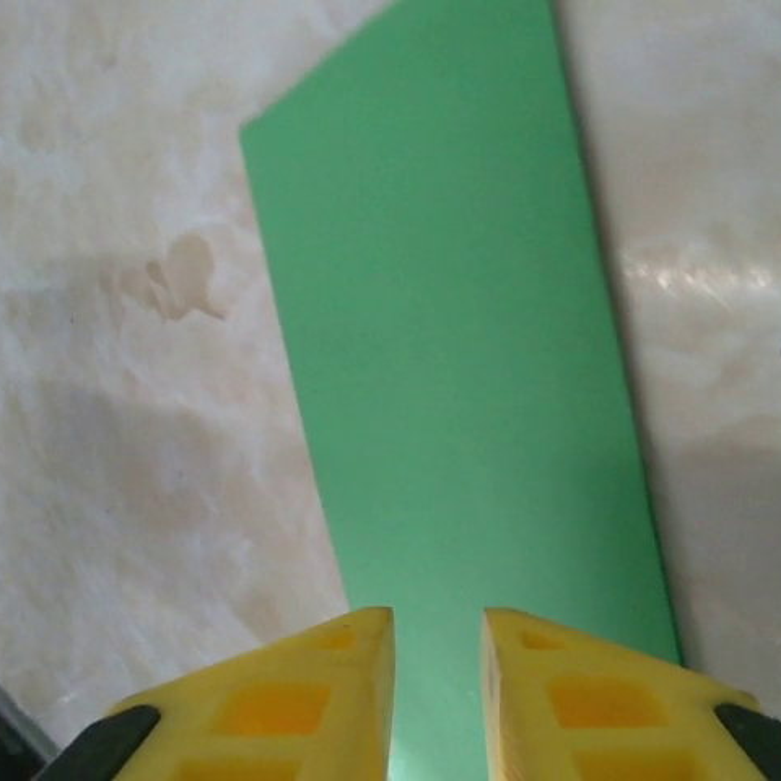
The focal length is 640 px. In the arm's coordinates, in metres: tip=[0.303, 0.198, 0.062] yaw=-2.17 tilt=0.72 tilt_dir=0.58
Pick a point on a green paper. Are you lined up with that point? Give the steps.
Green paper: at (418, 183)
Going straight down, the gripper lands at: (591, 531)
Offset right in the picture: about -0.043 m
Offset up in the picture: about 0.072 m
Picture right, in the arm's axes = (cos(yaw), sin(yaw)) = (cos(-2.17), sin(-2.17)) = (-0.564, -0.826)
Picture up, in the arm's axes = (-sin(yaw), cos(yaw)) = (0.826, -0.564)
Move = offset right * picture right + offset up * picture up = -0.043 * (-0.564, -0.826) + 0.072 * (0.826, -0.564) = (0.084, -0.005) m
New position = tip + move = (0.303, 0.198) + (0.084, -0.005) = (0.387, 0.193) m
Length of the move = sqrt(0.084^2 + (-0.005)^2) = 0.084 m
Lined up (within 0.02 m)? 0.084 >= 0.02, so no
